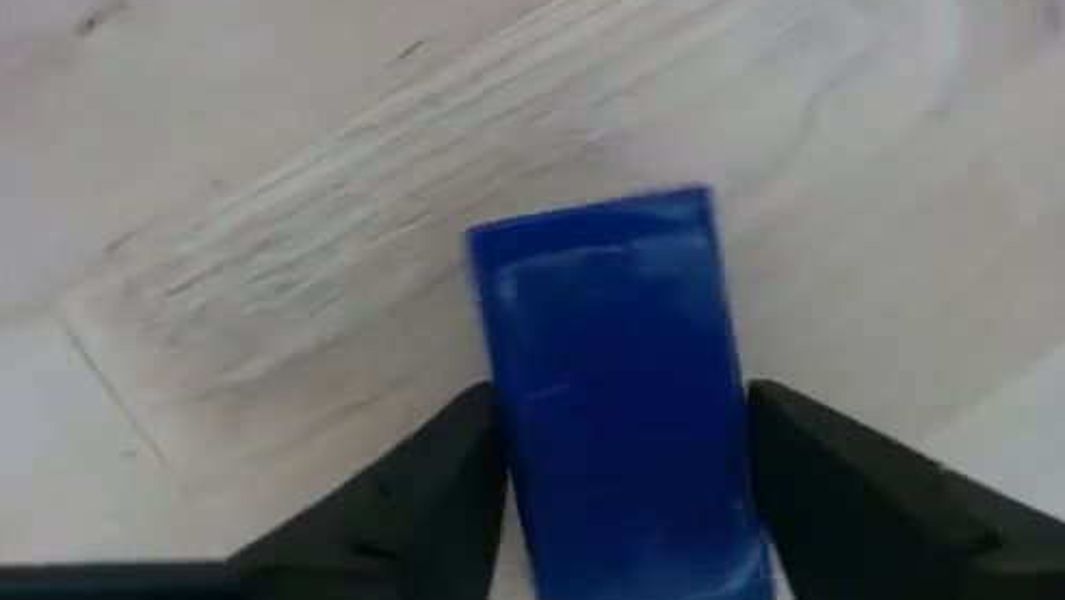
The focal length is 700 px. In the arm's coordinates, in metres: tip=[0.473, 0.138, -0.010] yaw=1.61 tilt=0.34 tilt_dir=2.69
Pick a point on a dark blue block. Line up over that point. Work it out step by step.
Dark blue block: at (607, 321)
Where the gripper would land: (622, 404)
Error right in the image ≈ -0.006 m
Error up in the image ≈ 0.015 m
Image right, in the arm's axes = (cos(yaw), sin(yaw)) = (cos(1.61), sin(1.61)) = (-0.039, 0.999)
Image up, in the arm's axes = (-sin(yaw), cos(yaw)) = (-0.999, -0.039)
Move = error right × image right + error up × image up = -0.006 × (-0.039, 0.999) + 0.015 × (-0.999, -0.039) = (-0.015, -0.007) m
Target = tip + move = (0.473, 0.138) + (-0.015, -0.007) = (0.458, 0.131) m
Distance to move = √((-0.015)² + (-0.007)²) = 0.017 m
Already lined up (within 0.02 m)? 0.017 < 0.02, so yes
